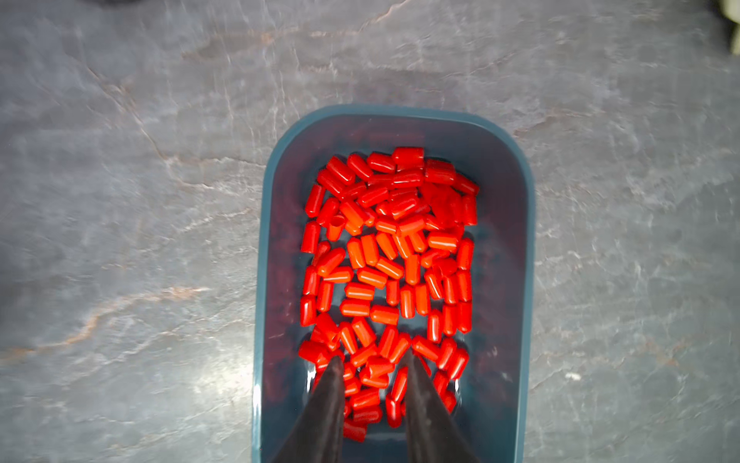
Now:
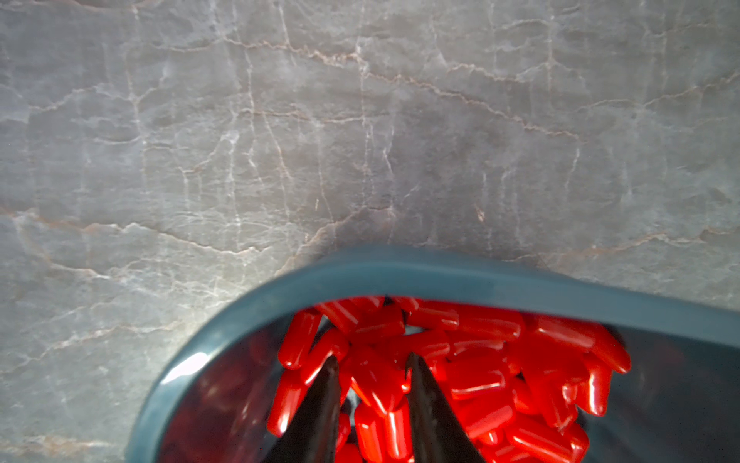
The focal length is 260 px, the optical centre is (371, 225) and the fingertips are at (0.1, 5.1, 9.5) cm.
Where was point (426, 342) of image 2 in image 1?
[379, 182]
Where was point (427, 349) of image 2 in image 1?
[380, 185]
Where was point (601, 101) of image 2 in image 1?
[449, 74]
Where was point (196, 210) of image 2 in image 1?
[257, 147]
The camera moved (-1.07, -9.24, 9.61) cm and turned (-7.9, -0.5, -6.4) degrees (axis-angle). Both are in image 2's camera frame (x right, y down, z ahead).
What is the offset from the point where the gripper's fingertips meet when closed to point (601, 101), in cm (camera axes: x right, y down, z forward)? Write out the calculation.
In image 1: (449, 74)
Lens distortion: small
With the camera's turn undone = (449, 74) rotated by (7.9, 0.5, 6.4) degrees = (479, 32)
Disparity in x = 479 - 601 = -122 px
Pixels from centre = 479 - 371 = 108 px
Depth = (focal length · move right - pixels from centre · move ahead) / disparity = (260 · (-1.07) - 108 · 9.61) / (-122) = (-278.2 - 1037.88) / (-122) = -1316.08 / (-122) = 10.8 cm
Right of the camera ≈ 9.6 cm
Down from the camera ≈ -4.8 cm
From the fingertips = (right, down, depth) - fingertips = (9.6, -4.8, 10.8) - (0.1, 5.1, 9.5) = (9.5, -9.9, 1.3) cm
Is that point where the fingertips would close? no
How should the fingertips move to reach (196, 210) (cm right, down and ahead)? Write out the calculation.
In image 1: (257, 147)
Lens distortion: small, but non-square pixels can throw off triangulation
Depth by eye ≈ 10.7 cm
Right of the camera = (x - centre x) · depth / focal length = (196 - 371) · 10.7 / 260 = -7.2 cm
Down from the camera = (y - centre y) · depth / focal length = (210 - 225) · 10.7 / 260 = -0.6 cm
From the fingertips = (right, down, depth) - fingertips = (-7.2, -0.6, 10.7) - (0.1, 5.1, 9.5) = (-7.3, -5.7, 1.2) cm
Is that point where the fingertips would close? no
